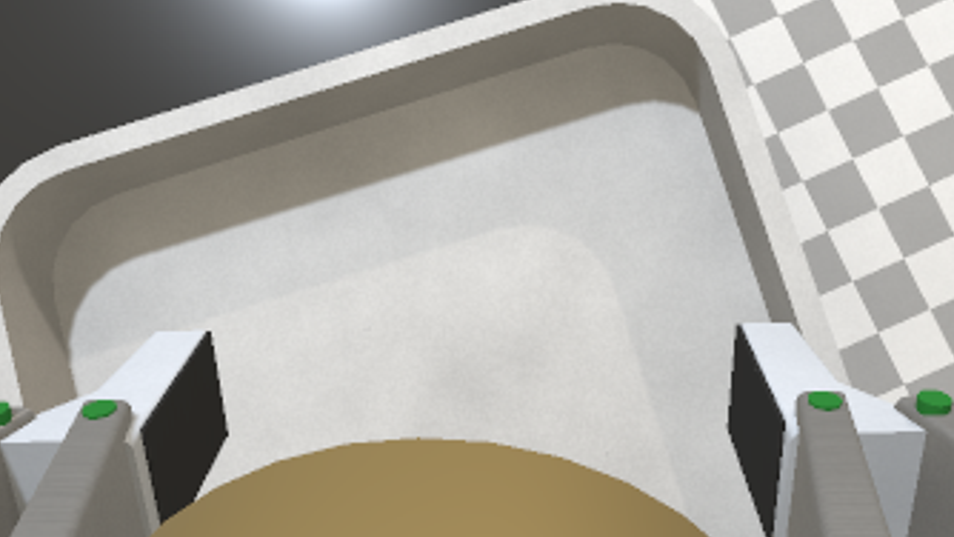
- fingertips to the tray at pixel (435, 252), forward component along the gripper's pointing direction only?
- approx. 1.5 inches
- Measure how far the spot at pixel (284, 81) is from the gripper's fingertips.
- approx. 2.7 inches
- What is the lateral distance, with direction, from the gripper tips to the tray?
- left 0.4 inches
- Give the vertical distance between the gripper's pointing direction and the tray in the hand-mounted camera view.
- up 0.3 inches
